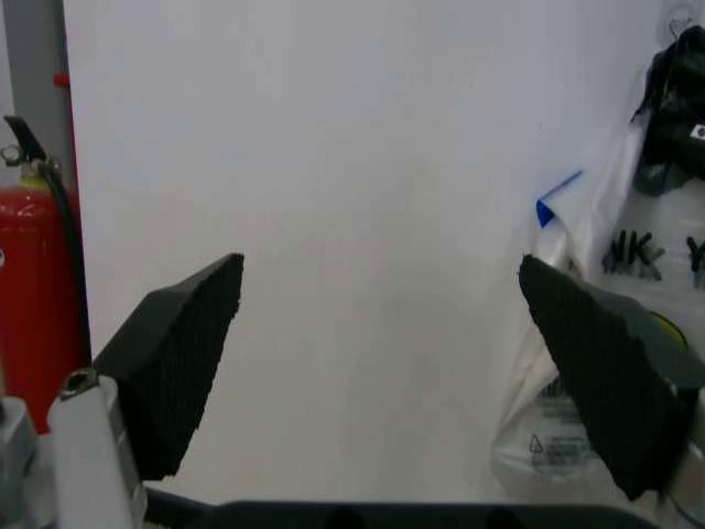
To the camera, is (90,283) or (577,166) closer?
(577,166)

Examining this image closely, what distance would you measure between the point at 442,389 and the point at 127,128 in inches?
21.09

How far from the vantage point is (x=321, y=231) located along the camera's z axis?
0.50 m

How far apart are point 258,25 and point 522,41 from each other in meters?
0.33

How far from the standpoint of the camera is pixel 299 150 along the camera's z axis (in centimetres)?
48.3

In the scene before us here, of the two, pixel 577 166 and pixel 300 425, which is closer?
pixel 577 166

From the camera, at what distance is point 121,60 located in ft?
1.64

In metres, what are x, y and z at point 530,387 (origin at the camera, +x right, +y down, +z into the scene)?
(0.220, 0.110, 0.439)

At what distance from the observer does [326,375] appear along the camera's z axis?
0.53m

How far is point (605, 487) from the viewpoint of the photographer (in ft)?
1.52

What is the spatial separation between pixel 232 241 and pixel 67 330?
32.4cm

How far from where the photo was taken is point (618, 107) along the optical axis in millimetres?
418

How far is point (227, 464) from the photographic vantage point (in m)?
0.58

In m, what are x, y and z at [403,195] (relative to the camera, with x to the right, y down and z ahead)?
(0.069, -0.072, 0.472)

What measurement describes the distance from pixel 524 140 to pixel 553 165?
4.2 cm

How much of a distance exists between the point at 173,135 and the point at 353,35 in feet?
0.90

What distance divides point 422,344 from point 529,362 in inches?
5.28

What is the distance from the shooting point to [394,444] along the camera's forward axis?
0.53 metres

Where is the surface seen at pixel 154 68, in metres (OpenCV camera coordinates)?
(-0.275, -0.209, 0.495)

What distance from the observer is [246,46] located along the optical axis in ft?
1.55
